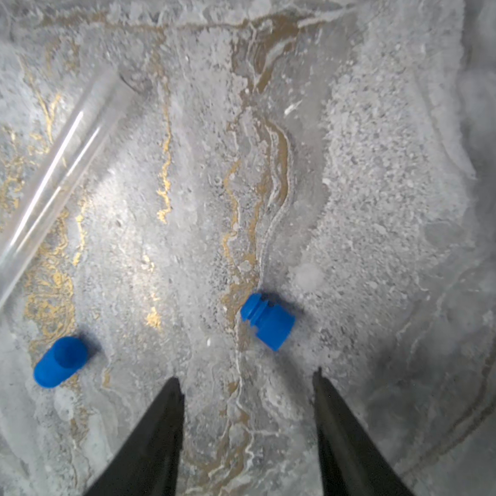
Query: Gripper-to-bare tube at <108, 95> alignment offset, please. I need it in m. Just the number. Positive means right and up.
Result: [-0.062, 0.082]
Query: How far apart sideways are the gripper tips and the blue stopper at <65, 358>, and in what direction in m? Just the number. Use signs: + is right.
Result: -0.085
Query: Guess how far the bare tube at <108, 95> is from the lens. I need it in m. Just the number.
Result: 0.122
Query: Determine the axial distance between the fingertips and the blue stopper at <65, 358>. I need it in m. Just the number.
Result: 0.029
